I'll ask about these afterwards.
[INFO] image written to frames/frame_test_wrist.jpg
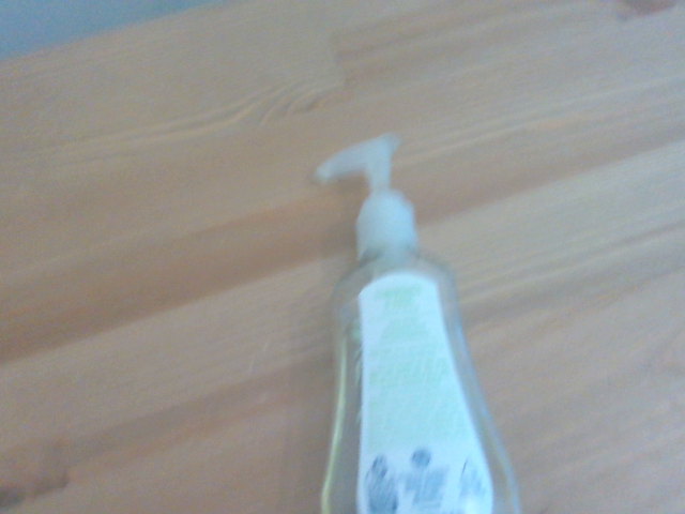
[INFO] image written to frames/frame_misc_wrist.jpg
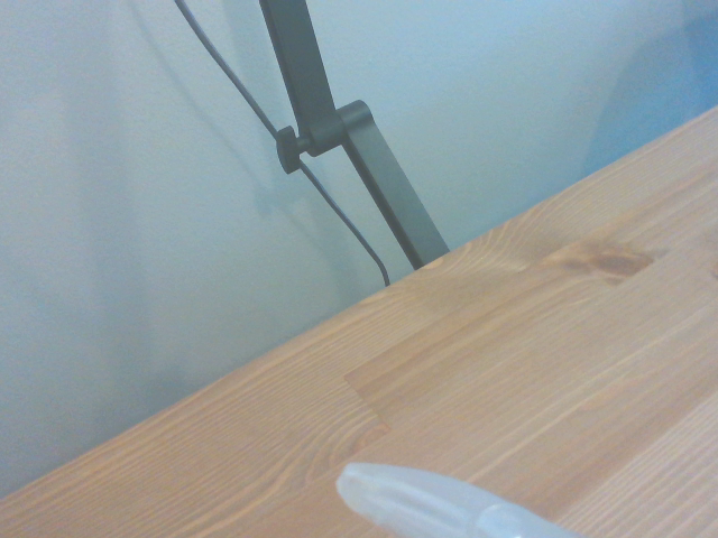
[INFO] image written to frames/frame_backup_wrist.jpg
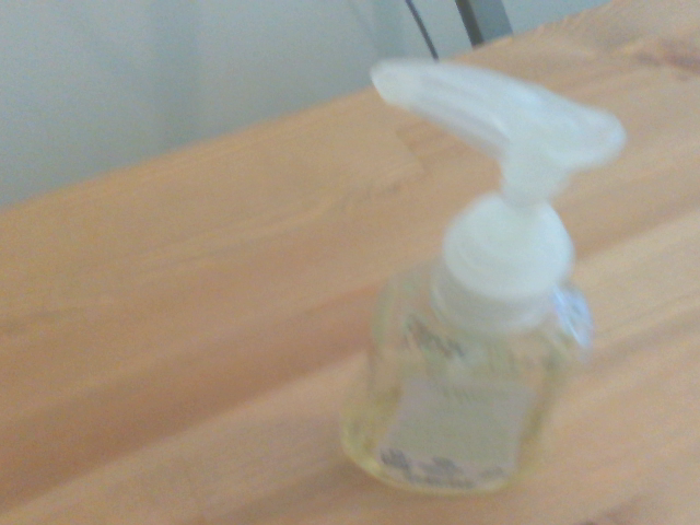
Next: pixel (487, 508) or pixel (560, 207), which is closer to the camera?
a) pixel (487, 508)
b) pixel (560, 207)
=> a)
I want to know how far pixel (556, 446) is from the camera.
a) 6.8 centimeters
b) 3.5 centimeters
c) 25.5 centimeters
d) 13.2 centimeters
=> c)
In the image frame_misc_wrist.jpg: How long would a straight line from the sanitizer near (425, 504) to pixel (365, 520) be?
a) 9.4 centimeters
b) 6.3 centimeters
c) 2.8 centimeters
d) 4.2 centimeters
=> c)
